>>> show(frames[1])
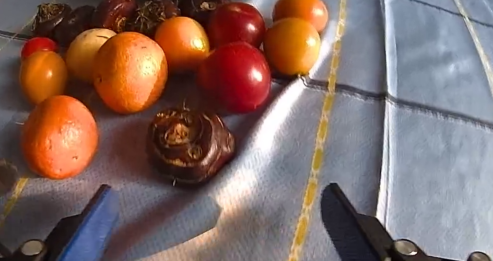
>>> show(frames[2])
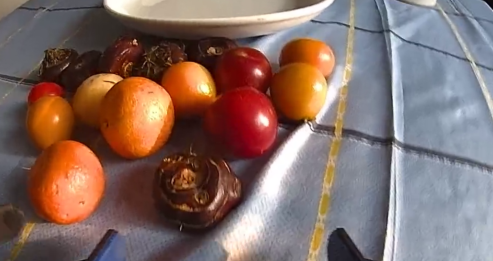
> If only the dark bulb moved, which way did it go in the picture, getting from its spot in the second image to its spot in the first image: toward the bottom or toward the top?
Toward the top
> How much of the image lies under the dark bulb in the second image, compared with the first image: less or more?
Less
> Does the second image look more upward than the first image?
Yes
